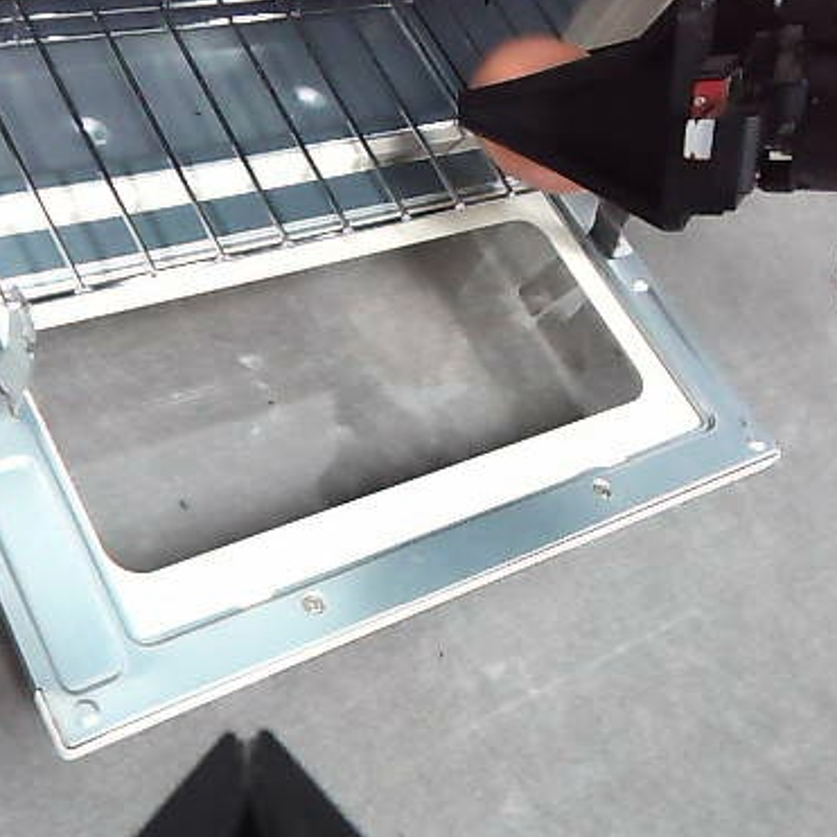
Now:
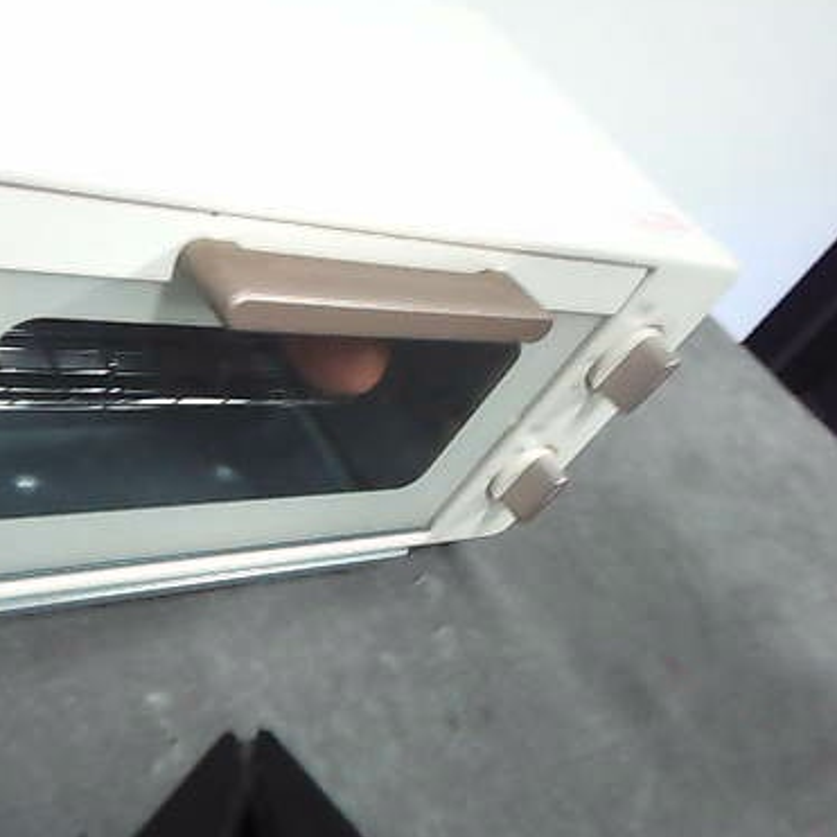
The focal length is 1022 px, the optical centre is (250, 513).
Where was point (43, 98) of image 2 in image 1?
out of view
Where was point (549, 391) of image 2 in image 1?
out of view
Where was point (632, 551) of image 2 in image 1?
hidden
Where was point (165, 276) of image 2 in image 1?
out of view
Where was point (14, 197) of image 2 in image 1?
out of view
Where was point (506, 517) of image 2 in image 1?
hidden
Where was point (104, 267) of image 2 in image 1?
out of view
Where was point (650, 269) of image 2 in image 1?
out of view
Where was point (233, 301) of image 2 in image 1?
out of view
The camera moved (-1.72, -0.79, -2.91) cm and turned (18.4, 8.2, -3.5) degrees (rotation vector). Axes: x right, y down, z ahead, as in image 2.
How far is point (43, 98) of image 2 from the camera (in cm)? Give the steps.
In image 1: out of view, so can't triangulate
Depth ≈ 26.0 cm
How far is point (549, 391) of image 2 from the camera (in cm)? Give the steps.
In image 1: out of view, so can't triangulate
Depth ≈ 44.2 cm
